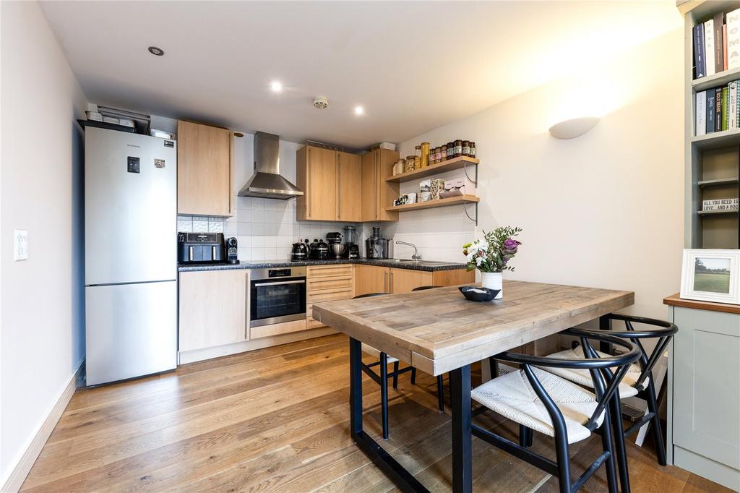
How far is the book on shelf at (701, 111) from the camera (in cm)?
157.8
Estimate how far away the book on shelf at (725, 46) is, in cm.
150.6
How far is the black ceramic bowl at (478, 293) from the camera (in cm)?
165.5
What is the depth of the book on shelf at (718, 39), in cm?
152.3
